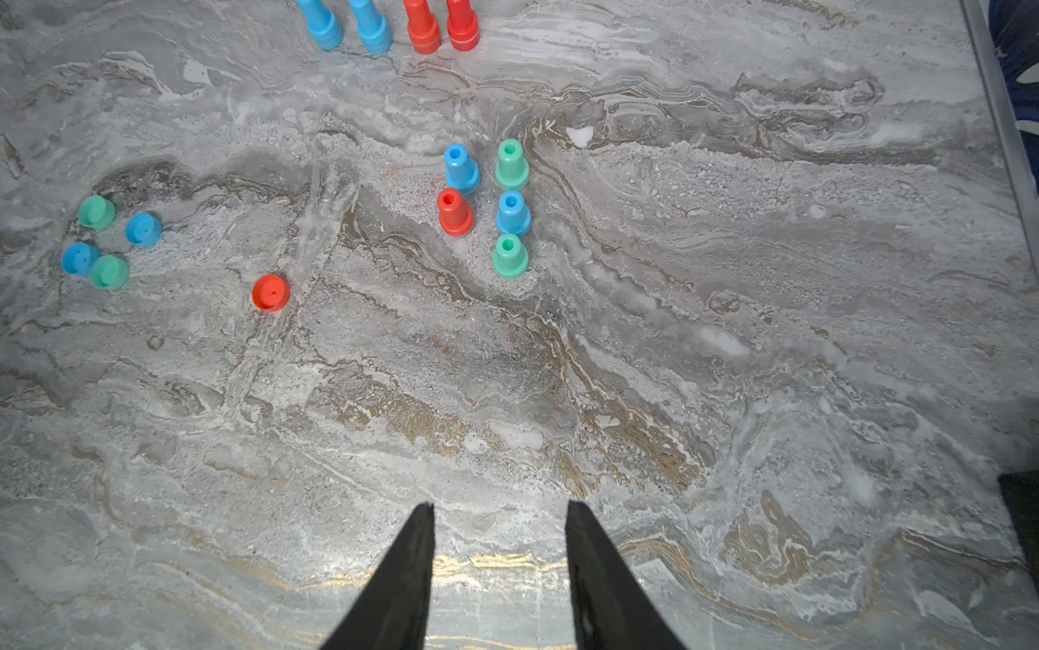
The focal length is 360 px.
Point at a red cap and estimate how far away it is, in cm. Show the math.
Location: (456, 210)
Endpoints: (450, 188), (460, 236)
Size in the image = √((460 - 450)² + (236 - 188)²) = 49 px
Real size ≈ 3.3 cm
Depth = focal length × real size / size in the image = 360 × 3.3 / 49 = 24.2 cm
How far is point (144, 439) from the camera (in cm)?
27.6
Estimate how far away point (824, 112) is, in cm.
27.5
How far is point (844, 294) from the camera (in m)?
0.25
